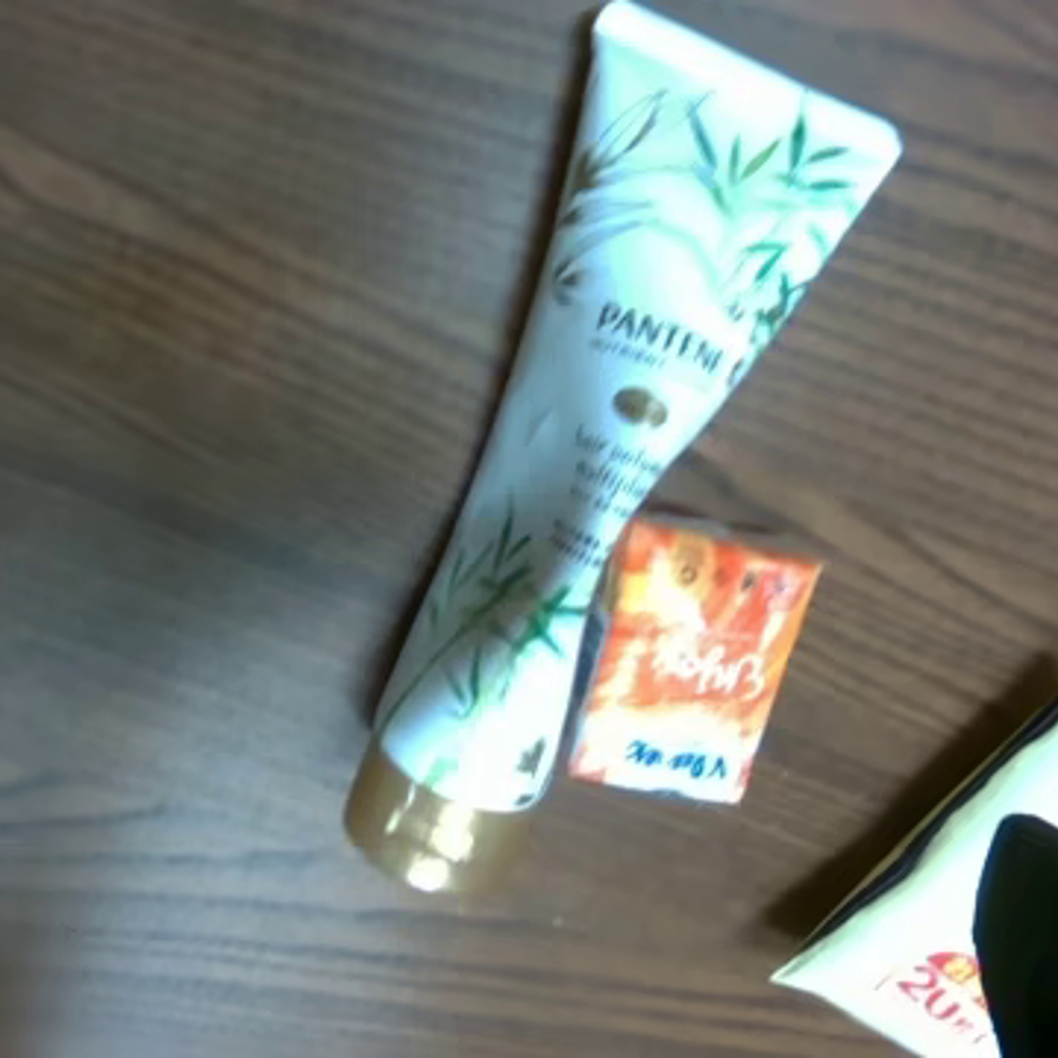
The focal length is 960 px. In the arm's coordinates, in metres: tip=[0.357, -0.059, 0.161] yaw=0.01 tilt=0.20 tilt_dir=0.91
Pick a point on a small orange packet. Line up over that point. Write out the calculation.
Small orange packet: at (703, 592)
Where the gripper would land: (381, 468)
Offset right in the image ≈ 0.081 m
Offset up in the image ≈ -0.027 m
Image right, in the arm's axes = (cos(yaw), sin(yaw)) = (cos(0.01), sin(0.01)) = (1.000, 0.010)
Image up, in the arm's axes = (-sin(yaw), cos(yaw)) = (-0.010, 1.000)
Move = offset right × image right + offset up × image up = 0.081 × (1.000, 0.010) + (-0.027) × (-0.010, 1.000) = (0.081, -0.026) m
New position = tip + move = (0.357, -0.059) + (0.081, -0.026) = (0.438, -0.085) m
Distance to move = √(0.081² + (-0.026)²) = 0.085 m
Already lined up (within 0.02 m)? 0.085 ≥ 0.02, so no
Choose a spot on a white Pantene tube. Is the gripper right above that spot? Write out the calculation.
White Pantene tube: at (730, 166)
Where the gripper would land: (381, 468)
Offset right in the image ≈ 0.078 m
Offset up in the image ≈ 0.076 m
Image right, in the arm's axes = (cos(yaw), sin(yaw)) = (cos(0.01), sin(0.01)) = (1.000, 0.010)
Image up, in the arm's axes = (-sin(yaw), cos(yaw)) = (-0.010, 1.000)
Move = offset right × image right + offset up × image up = 0.078 × (1.000, 0.010) + 0.076 × (-0.010, 1.000) = (0.077, 0.077) m
New position = tip + move = (0.357, -0.059) + (0.077, 0.077) = (0.434, 0.018) m
Distance to move = √(0.077² + 0.077²) = 0.109 m
Lined up (within 0.02 m)? 0.109 ≥ 0.02, so no
